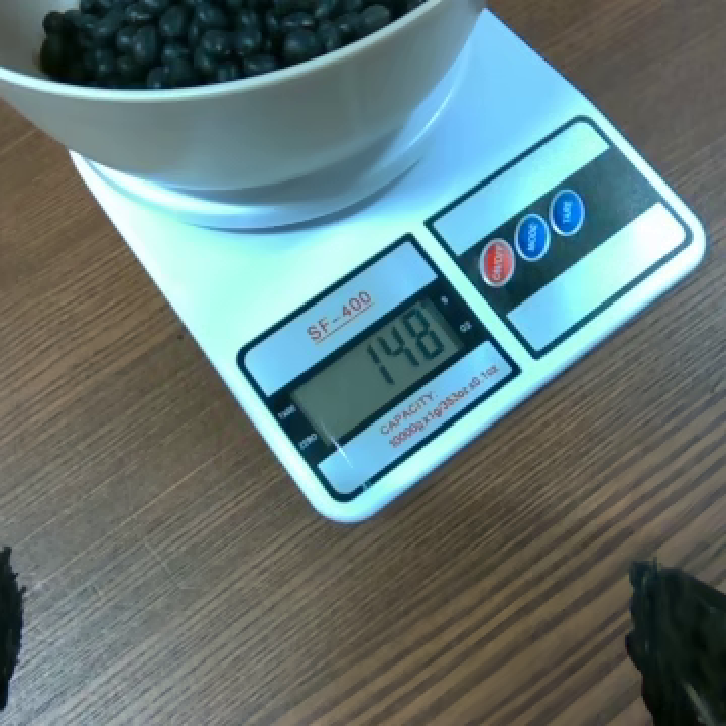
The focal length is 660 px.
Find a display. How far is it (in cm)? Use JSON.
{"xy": [404, 351], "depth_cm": 19.8}
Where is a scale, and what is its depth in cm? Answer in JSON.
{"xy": [390, 289], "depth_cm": 20.2}
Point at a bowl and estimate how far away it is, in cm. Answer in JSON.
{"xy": [251, 132], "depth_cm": 14.5}
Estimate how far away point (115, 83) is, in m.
0.194
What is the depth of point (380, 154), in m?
0.196
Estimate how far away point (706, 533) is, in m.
0.195
